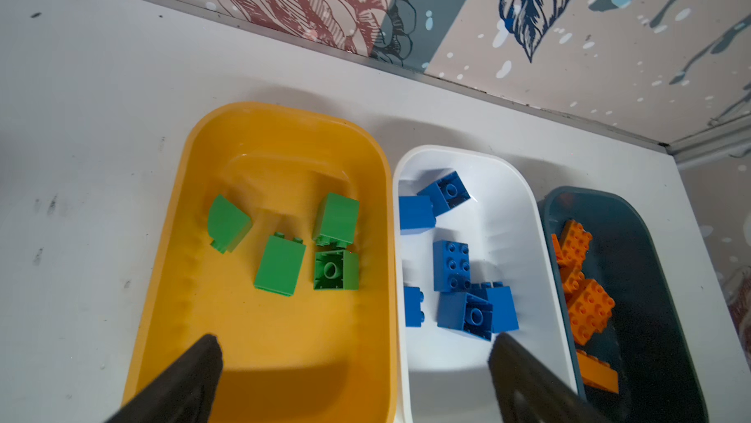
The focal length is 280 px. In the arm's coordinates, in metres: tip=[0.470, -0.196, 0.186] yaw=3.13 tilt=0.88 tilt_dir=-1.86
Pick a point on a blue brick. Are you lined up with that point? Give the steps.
Blue brick: pixel (450, 253)
Spot straight below the gripper: (291, 321)
Gap right in the image ≈ 0.154 m
Gap up in the image ≈ 0.057 m
Image right, in the arm's axes = (cos(yaw), sin(yaw)) = (cos(3.13), sin(3.13)) = (-1.000, 0.012)
Image up, in the arm's axes = (-sin(yaw), cos(yaw)) = (-0.012, -1.000)
Move = gap right × image right + gap up × image up = 0.154 × (-1.000, 0.012) + 0.057 × (-0.012, -1.000) = (-0.155, -0.055) m
New position = tip + move = (0.470, -0.196) + (-0.155, -0.055) = (0.315, -0.251) m
Length of the move = √((-0.155)² + (-0.055)²) = 0.164 m
Lined up (within 0.02 m)? 0.164 ≥ 0.02, so no
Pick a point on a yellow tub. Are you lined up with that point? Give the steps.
Yellow tub: pixel (307, 384)
Spot straight below the gripper: (291, 321)
Gap right in the image ≈ 0.016 m
Gap up in the image ≈ -0.046 m
Image right, in the arm's axes = (cos(yaw), sin(yaw)) = (cos(3.13), sin(3.13)) = (-1.000, 0.012)
Image up, in the arm's axes = (-sin(yaw), cos(yaw)) = (-0.012, -1.000)
Move = gap right × image right + gap up × image up = 0.016 × (-1.000, 0.012) + (-0.046) × (-0.012, -1.000) = (-0.015, 0.046) m
New position = tip + move = (0.470, -0.196) + (-0.015, 0.046) = (0.455, -0.150) m
Length of the move = √((-0.015)² + 0.046²) = 0.048 m
Lined up (within 0.02 m)? 0.048 ≥ 0.02, so no
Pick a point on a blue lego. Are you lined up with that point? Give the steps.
Blue lego: pixel (447, 193)
Spot straight below the gripper: (291, 321)
Gap right in the image ≈ 0.145 m
Gap up in the image ≈ 0.110 m
Image right, in the arm's axes = (cos(yaw), sin(yaw)) = (cos(3.13), sin(3.13)) = (-1.000, 0.012)
Image up, in the arm's axes = (-sin(yaw), cos(yaw)) = (-0.012, -1.000)
Move = gap right × image right + gap up × image up = 0.145 × (-1.000, 0.012) + 0.110 × (-0.012, -1.000) = (-0.146, -0.108) m
New position = tip + move = (0.470, -0.196) + (-0.146, -0.108) = (0.324, -0.304) m
Length of the move = √((-0.146)² + (-0.108)²) = 0.182 m
Lined up (within 0.02 m)? 0.182 ≥ 0.02, so no
